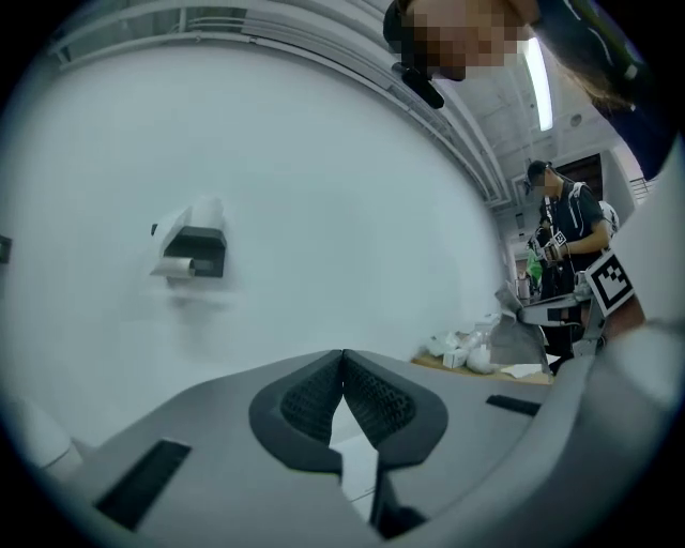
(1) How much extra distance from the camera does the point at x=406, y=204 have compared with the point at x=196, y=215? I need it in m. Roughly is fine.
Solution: 0.51 m
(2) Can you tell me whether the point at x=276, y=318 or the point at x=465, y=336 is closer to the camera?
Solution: the point at x=276, y=318
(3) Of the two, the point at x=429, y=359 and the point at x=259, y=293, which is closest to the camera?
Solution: the point at x=259, y=293
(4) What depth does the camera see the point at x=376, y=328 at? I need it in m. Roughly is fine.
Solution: 0.64 m
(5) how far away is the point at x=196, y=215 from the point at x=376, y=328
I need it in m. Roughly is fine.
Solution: 0.74 m
